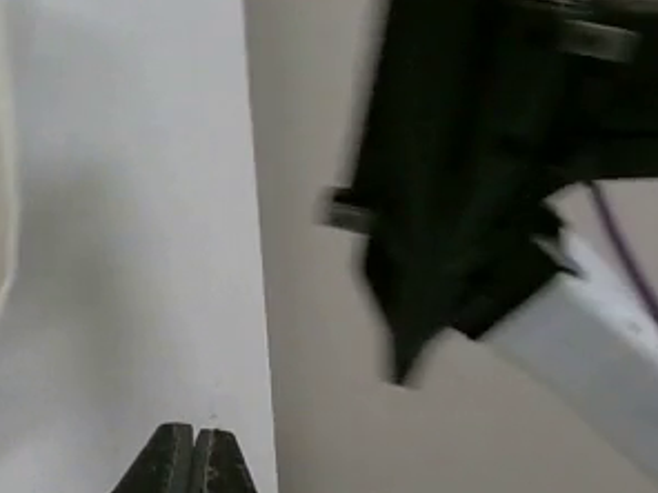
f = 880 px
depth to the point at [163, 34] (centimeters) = 61
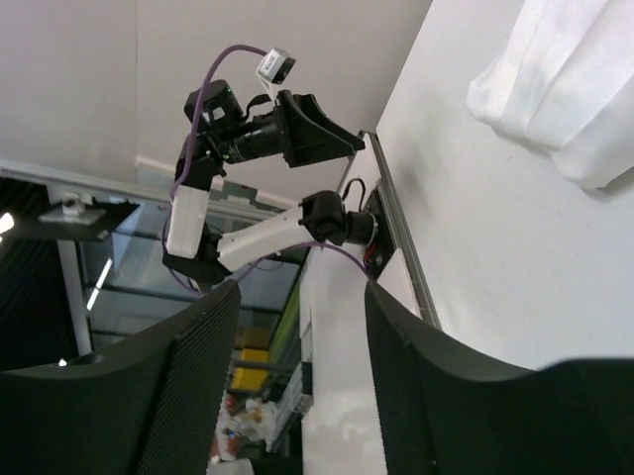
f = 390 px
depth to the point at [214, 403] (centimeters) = 12
